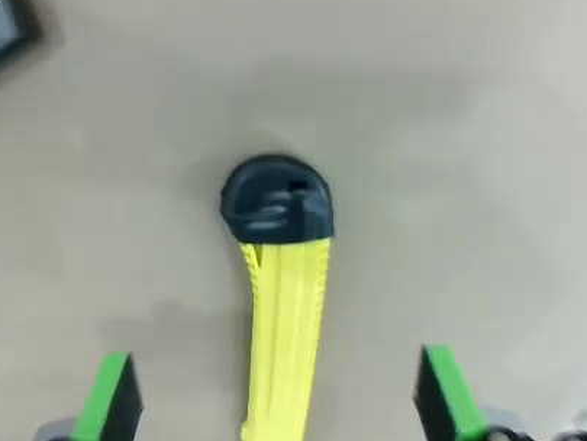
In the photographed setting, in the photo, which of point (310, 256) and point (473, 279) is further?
point (473, 279)

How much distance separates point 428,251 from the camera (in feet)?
0.663

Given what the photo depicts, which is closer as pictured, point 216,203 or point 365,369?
point 216,203

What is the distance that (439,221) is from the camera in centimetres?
19.9

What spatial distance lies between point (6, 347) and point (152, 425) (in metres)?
0.069

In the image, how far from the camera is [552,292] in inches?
8.64

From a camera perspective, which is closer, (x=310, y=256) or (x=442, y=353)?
(x=442, y=353)

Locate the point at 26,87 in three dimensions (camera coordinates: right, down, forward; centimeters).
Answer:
(-9.1, -4.5, 16.0)

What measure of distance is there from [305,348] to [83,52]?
0.132m

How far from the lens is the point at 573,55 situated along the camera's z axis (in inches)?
7.49

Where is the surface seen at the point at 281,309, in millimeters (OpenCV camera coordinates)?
(-4, 32, 185)

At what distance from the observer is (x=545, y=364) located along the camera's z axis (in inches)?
9.10

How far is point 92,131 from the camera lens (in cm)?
16.8

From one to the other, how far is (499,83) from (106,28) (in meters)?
0.145

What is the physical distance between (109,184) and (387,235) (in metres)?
0.104

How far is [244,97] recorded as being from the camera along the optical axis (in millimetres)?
174

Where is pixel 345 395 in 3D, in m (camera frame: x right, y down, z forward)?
(0.023, 0.074, 0.214)

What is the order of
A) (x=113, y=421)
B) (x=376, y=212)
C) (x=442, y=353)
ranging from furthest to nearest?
1. (x=376, y=212)
2. (x=442, y=353)
3. (x=113, y=421)

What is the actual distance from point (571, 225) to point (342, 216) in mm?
108

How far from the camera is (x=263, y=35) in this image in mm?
169

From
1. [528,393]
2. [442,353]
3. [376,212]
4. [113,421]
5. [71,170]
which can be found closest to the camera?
[113,421]

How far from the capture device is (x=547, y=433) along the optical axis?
0.247 meters

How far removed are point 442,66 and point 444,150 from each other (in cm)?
3.2
